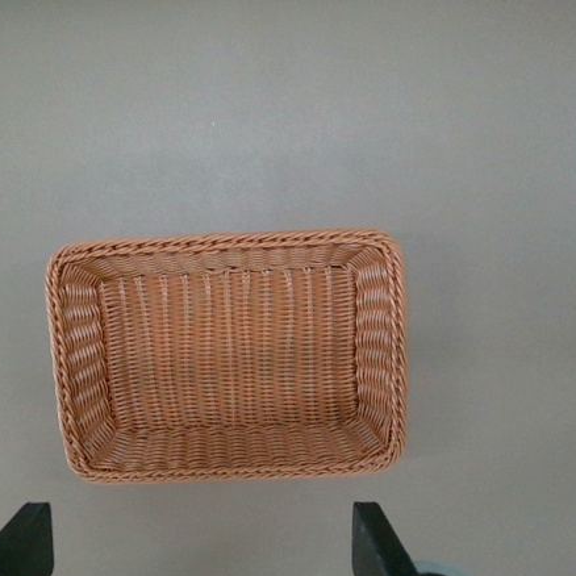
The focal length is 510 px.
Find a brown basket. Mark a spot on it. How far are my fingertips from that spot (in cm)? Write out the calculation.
Where the fingertips would meet: pixel (203, 514), depth ≈ 16.4 cm
Brown basket: pixel (218, 355), depth ≈ 55.1 cm
Forward = object depth - fingertip depth = 55.1 - 16.4 = 38.7 cm
Right of the fingertips ≈ -0.8 cm
Down from the fingertips ≈ -2.5 cm
Distance = √(forward² + right² + down²) = √(38.7² + (-0.8)² + (-2.5)²) = 38.8 cm
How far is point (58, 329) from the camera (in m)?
0.49
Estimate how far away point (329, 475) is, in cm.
49.7
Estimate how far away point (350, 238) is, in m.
0.48
